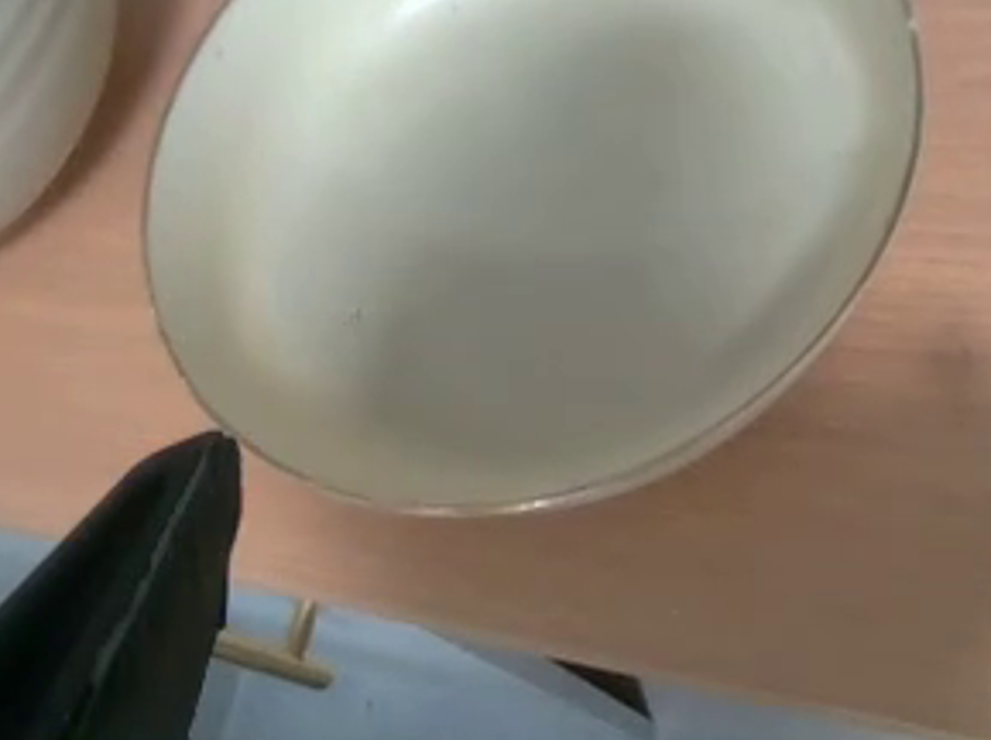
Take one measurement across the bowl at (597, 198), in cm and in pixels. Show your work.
True size ≈ 14.1 cm
Opposite edges: (149, 198), (900, 198)
Size in the image = 900 - 149 = 751 px
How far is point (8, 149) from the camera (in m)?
0.225
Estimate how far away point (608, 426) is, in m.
0.214
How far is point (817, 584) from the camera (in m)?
0.195
